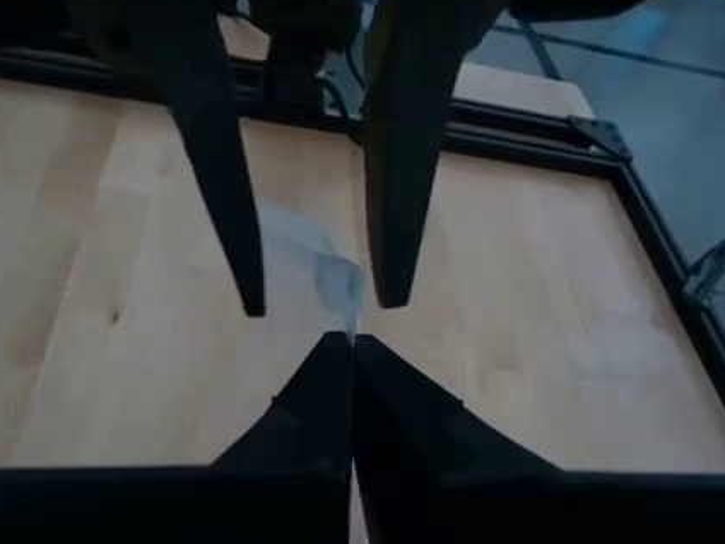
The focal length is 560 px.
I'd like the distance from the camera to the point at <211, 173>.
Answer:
11.4 cm.
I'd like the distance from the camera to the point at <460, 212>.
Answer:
53.1 cm.
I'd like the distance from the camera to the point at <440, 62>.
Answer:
10.7 cm.
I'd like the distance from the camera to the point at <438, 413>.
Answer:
7.3 cm.
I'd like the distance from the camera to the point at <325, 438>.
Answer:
6.4 cm.
